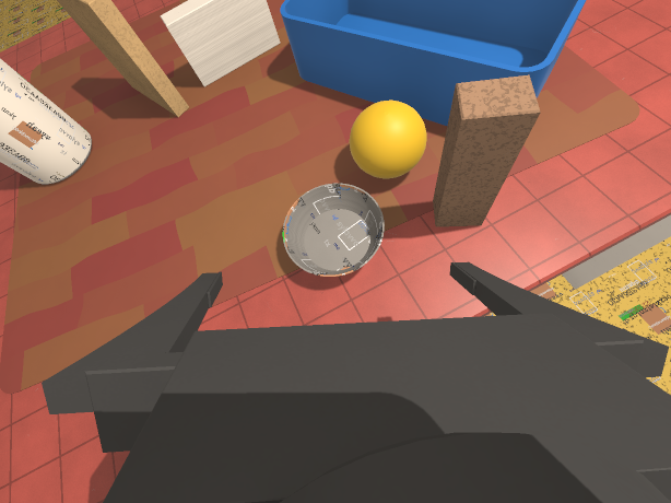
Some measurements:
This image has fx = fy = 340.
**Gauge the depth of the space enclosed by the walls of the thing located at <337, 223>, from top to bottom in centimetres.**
2

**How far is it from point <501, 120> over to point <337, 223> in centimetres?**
14

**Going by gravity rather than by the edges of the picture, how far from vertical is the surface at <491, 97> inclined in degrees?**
90

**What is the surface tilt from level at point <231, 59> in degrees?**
90

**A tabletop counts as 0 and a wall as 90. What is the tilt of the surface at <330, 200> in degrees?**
62

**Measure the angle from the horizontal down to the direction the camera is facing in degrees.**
67

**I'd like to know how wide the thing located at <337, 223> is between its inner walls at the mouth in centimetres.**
7

